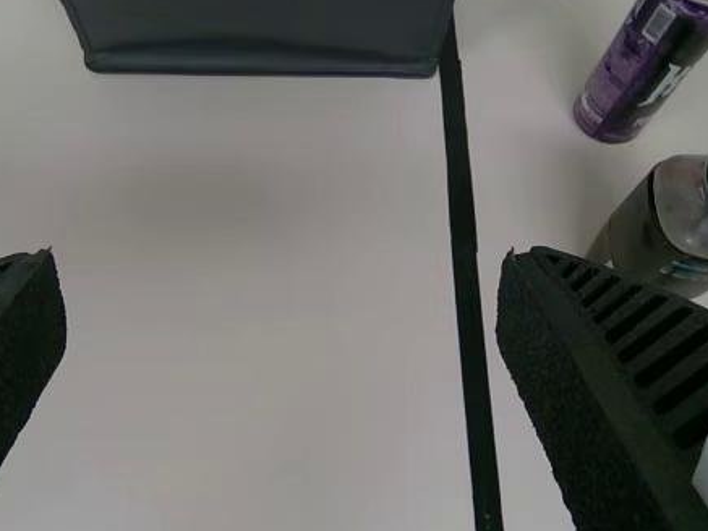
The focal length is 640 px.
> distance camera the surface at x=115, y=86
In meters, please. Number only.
0.511
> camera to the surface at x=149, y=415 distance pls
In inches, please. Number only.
16.4
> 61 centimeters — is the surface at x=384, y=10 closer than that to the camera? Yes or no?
yes
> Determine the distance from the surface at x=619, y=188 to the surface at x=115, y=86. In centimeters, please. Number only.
41.4
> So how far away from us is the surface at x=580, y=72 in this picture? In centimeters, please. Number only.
54.2
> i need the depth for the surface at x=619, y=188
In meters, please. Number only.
0.502
